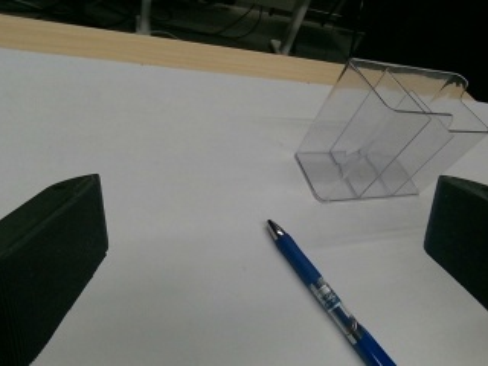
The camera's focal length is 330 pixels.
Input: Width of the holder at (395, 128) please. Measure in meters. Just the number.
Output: 0.144
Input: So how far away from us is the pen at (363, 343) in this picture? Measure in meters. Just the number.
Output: 0.203
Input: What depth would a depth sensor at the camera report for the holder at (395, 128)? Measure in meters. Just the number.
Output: 0.226
